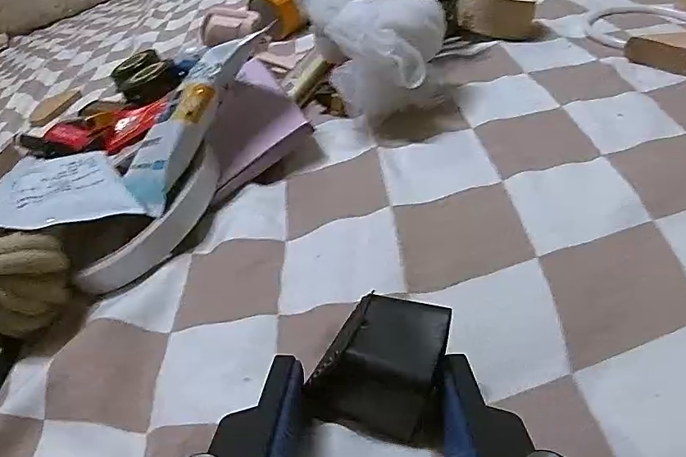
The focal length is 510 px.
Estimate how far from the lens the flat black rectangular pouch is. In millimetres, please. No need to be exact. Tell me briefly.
Around 106 millimetres.
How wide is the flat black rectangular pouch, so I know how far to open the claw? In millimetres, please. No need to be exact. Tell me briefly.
About 25 millimetres, judging by the image.
